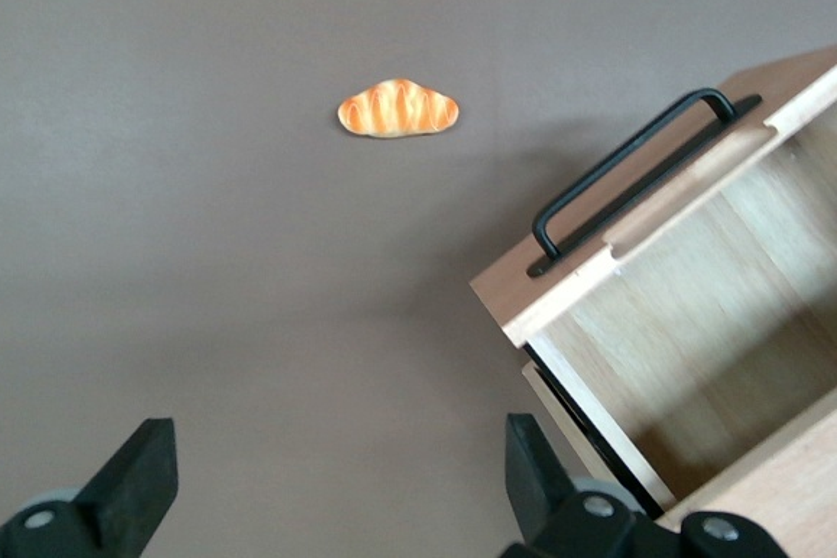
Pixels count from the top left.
Is a left pan the correct fix for the handle being off-centre? Answer: no
If the left half of the photo were blacked out, could you still see the handle? Answer: yes
Pulled directly away from the camera, would the handle lead the way ahead of the croissant? Answer: no
